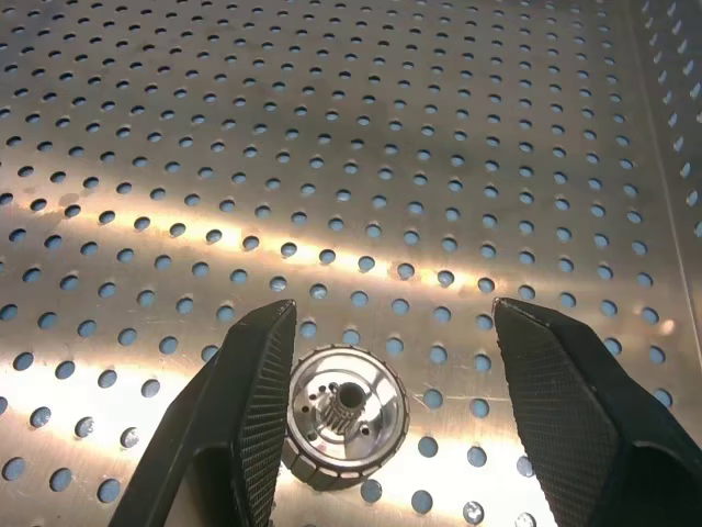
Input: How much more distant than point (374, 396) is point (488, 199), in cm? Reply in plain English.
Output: Roughly 7.0 cm farther from the camera.
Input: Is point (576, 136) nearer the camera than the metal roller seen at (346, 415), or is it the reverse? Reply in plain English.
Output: Should be the metal roller seen at (346, 415).
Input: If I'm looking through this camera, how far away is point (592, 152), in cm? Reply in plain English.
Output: The camera is 21.9 cm from point (592, 152).
